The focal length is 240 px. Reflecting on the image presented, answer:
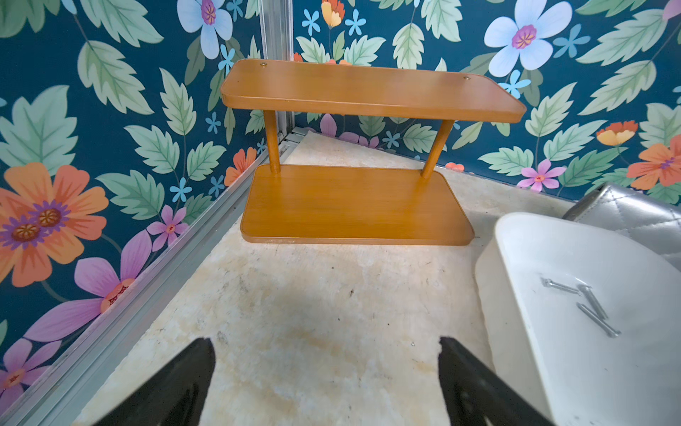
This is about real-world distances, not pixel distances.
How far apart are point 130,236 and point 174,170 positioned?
89 mm

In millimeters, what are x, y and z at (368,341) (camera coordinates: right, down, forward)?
(35, 112, 221)

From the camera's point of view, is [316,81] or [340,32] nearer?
[316,81]

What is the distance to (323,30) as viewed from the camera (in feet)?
1.239

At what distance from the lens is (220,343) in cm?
21.2

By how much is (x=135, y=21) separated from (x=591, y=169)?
0.618 metres

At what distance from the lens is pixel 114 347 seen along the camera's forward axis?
23.6 cm

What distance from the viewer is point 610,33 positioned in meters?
0.283

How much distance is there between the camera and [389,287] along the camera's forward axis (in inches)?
10.20

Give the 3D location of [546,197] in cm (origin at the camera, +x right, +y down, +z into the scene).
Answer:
(35.9, -2.5, 39.3)

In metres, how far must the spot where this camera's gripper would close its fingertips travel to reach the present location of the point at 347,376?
0.133

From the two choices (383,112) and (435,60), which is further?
(435,60)

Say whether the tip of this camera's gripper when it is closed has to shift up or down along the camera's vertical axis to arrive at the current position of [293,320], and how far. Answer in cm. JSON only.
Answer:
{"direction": "down", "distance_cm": 4.6}

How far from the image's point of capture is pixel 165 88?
0.268 metres

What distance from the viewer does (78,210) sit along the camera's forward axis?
0.736ft

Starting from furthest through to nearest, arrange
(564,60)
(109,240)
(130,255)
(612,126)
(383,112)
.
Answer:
(612,126) → (564,60) → (130,255) → (109,240) → (383,112)

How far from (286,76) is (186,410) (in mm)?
250

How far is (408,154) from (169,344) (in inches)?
17.02

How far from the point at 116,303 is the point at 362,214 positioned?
1.014ft

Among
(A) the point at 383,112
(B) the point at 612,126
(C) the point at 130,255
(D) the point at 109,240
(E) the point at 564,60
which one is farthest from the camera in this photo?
(B) the point at 612,126

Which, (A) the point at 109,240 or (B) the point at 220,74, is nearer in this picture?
(A) the point at 109,240

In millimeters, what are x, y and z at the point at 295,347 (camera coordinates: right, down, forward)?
(-31, 113, 214)

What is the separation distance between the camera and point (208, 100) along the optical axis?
325 millimetres

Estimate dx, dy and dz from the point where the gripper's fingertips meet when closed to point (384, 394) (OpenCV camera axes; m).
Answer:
(0.044, 0.088, 0.100)

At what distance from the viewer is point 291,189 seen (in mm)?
334

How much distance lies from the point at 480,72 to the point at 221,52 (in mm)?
366

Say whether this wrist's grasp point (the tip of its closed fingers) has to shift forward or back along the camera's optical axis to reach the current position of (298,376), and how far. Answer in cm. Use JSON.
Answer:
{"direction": "forward", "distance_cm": 10.4}
